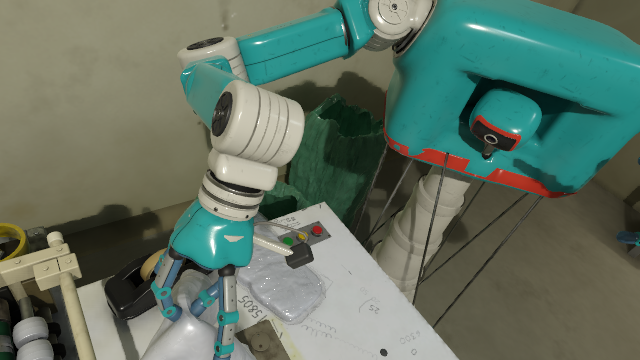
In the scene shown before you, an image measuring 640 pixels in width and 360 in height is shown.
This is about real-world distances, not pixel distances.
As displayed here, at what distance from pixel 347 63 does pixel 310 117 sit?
0.377 m

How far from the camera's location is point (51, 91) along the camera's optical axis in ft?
3.586

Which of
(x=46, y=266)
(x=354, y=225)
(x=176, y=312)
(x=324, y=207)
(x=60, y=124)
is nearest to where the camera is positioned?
(x=176, y=312)

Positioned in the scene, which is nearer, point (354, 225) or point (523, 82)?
point (523, 82)

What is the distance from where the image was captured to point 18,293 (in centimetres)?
52.9

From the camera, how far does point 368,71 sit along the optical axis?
185.5cm

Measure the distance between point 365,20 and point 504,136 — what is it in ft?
1.008

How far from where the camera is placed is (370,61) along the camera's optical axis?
5.954ft

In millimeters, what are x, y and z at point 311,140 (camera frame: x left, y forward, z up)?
(35, 1572, 165)

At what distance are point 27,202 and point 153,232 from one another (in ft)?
1.548

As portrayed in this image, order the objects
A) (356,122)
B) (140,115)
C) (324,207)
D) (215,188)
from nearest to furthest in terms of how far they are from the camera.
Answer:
(215,188) → (324,207) → (140,115) → (356,122)

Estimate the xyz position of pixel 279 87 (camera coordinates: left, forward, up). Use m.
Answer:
(0.171, 1.588, 0.390)

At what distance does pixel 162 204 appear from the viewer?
163.9 centimetres

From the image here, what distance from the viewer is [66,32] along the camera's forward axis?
3.345 ft

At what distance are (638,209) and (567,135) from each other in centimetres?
272.9

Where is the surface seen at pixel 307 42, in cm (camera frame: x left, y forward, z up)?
(2.0, 60.7, 22.2)

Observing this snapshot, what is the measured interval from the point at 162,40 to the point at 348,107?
0.811 metres

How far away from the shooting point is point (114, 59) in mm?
1136

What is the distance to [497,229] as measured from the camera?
2189 mm

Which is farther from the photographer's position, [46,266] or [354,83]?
[354,83]

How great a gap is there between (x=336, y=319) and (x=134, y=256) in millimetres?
1141

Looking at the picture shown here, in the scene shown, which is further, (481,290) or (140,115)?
(481,290)

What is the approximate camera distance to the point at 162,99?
4.308 feet
